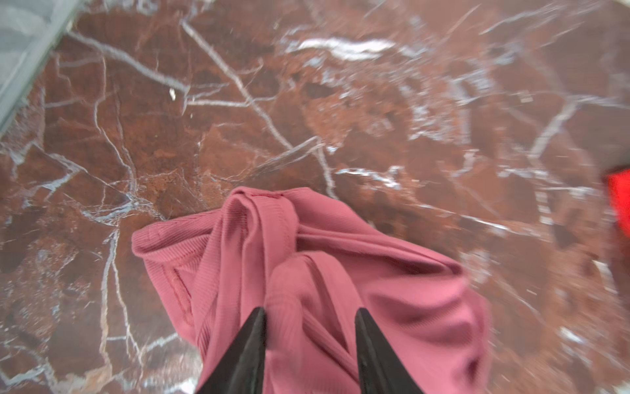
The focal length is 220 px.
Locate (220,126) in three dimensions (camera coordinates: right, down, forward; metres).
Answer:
(-0.078, -0.054, 0.183)

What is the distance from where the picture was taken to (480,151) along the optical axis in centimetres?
20.3

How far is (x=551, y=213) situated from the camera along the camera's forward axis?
0.20 metres

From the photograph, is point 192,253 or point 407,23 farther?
point 407,23

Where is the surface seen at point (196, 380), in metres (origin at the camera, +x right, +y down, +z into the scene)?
(-0.084, 0.123, 0.158)

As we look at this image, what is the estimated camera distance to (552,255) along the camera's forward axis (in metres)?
0.20

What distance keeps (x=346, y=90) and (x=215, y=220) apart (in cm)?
15.1

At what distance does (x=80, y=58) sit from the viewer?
0.586ft

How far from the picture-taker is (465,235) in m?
0.19

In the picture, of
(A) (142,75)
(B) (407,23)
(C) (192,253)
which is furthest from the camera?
(B) (407,23)

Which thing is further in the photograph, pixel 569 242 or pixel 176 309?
pixel 569 242

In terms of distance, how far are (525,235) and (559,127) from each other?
10.9 centimetres

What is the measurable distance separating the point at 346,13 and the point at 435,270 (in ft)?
0.73

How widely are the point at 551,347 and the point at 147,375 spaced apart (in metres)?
0.32

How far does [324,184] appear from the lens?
185 millimetres

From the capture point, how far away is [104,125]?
6.85 inches

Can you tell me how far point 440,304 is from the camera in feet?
0.44

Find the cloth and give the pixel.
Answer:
(307,259)
